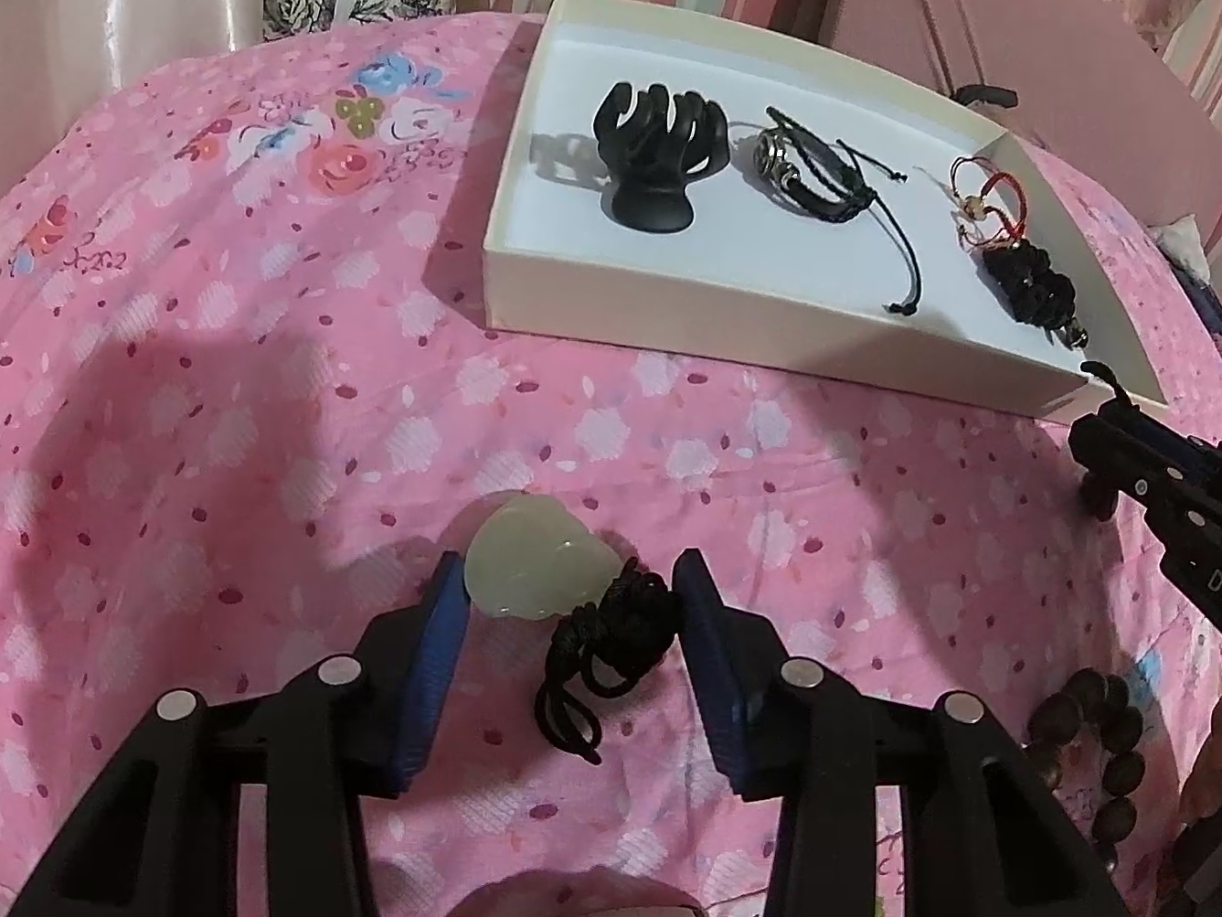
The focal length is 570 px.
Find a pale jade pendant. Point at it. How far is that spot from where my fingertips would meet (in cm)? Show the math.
Where the fingertips would meet: at (566, 574), depth ≈ 13.1 cm
Pale jade pendant: at (528, 570), depth ≈ 12.5 cm
Ahead = object depth − fingertip depth = 12.5 − 13.1 = -0.6 cm
Right of the fingertips ≈ -0.9 cm
Down from the fingertips ≈ -0.3 cm
Distance = √(ahead² + right² + down²) = √((-0.6)² + (-0.9)² + (-0.3)²) = 1.1 cm
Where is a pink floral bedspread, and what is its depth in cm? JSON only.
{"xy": [157, 391], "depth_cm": 14.0}
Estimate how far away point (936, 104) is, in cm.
27.4
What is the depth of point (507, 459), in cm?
14.9
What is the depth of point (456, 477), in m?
0.144
